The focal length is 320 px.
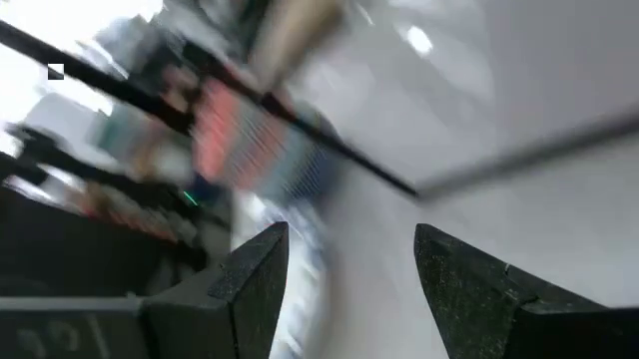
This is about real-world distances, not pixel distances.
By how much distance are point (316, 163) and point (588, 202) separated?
0.24 meters

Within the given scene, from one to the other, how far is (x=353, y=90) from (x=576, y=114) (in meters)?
0.24

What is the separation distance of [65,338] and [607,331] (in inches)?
2.57

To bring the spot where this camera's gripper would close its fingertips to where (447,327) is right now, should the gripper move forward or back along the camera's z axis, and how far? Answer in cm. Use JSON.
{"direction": "back", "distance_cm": 2.5}

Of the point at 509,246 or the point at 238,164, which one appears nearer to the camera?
the point at 509,246

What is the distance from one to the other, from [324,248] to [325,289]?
0.04 m

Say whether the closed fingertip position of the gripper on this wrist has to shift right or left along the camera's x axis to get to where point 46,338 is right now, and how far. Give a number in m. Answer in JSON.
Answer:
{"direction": "left", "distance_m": 0.041}

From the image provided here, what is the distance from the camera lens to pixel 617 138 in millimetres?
158

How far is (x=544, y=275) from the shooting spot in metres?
0.16

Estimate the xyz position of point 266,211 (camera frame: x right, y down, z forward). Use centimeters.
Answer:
(-7.7, 4.1, 43.8)

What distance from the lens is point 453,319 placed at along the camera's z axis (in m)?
0.08

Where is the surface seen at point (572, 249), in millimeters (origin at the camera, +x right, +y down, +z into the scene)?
(121, 33, 155)

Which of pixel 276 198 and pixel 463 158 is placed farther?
pixel 276 198

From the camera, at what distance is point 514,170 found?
19.3 cm

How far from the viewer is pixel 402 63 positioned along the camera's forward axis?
0.33 meters

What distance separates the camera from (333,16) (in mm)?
147

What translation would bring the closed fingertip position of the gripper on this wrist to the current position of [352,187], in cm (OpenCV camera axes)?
(1.8, -1.2, 20.6)

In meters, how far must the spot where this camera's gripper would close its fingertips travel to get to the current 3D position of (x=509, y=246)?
0.12

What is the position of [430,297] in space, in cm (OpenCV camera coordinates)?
(3.1, 3.4, 9.3)

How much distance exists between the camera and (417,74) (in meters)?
0.30

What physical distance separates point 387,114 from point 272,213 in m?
0.20

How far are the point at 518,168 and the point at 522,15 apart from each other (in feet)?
0.40

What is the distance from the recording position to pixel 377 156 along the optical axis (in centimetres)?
30.2

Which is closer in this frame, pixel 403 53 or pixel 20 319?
pixel 20 319

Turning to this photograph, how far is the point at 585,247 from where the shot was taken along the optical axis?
152 millimetres

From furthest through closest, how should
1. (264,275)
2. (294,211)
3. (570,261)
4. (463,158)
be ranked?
(294,211), (463,158), (570,261), (264,275)

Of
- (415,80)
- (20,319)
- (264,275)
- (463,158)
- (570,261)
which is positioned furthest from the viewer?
(415,80)
